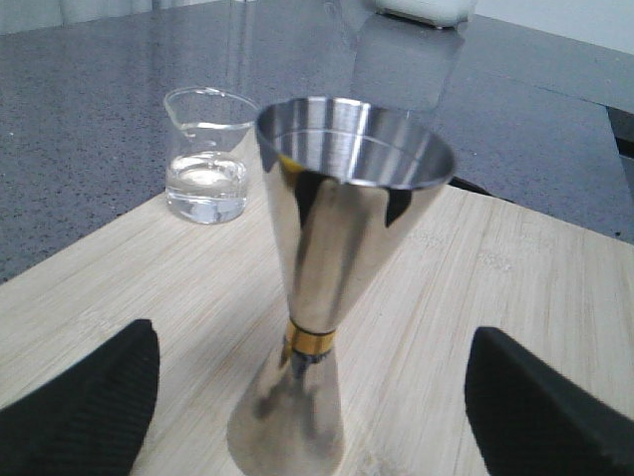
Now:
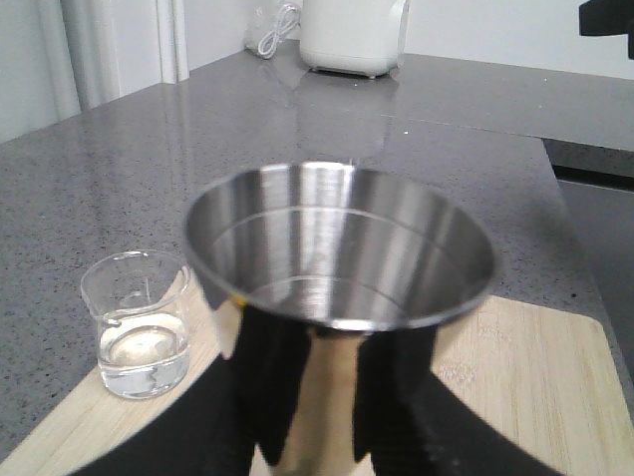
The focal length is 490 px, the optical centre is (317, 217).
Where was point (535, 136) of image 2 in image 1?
[600, 103]
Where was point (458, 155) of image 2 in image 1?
[518, 105]
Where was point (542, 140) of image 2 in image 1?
[606, 107]
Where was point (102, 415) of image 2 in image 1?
[165, 227]
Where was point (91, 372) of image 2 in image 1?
[155, 197]
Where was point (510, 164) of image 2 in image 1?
[571, 121]
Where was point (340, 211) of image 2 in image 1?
moved
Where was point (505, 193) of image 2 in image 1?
[562, 143]
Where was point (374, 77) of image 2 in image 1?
[441, 27]
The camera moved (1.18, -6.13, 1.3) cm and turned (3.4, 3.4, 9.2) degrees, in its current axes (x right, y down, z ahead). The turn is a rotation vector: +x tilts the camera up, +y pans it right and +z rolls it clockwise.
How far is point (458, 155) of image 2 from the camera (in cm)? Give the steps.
In image 1: (518, 105)
Lens distortion: small
Corrected for the turn = (518, 105) rotated by (-3.4, -3.4, -9.2) degrees = (465, 110)
Parallax in y = 110 - 155 = -45 px
Pixels from centre = 110 - 217 = -107 px
Depth = (focal length · move down - pixels from centre · move ahead) / parallax = (490 · (-6.13) - (-107) · 1.3) / (-45) = (-3003.7 - (-139.1)) / (-45) = -2864.6 / (-45) = 63.7 cm
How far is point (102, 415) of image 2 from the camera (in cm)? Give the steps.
In image 1: (165, 227)
Lens distortion: small
Corrected for the turn = (165, 227) rotated by (-3.4, -3.4, -9.2) degrees = (138, 284)
Parallax in y = 284 - 415 = -131 px
Pixels from centre = 284 - 217 = 67 px
Depth = (focal length · move down - pixels from centre · move ahead) / parallax = (490 · (-6.13) - 67 · 1.3) / (-131) = (-3003.7 - 87.1) / (-131) = -3090.8 / (-131) = 23.6 cm
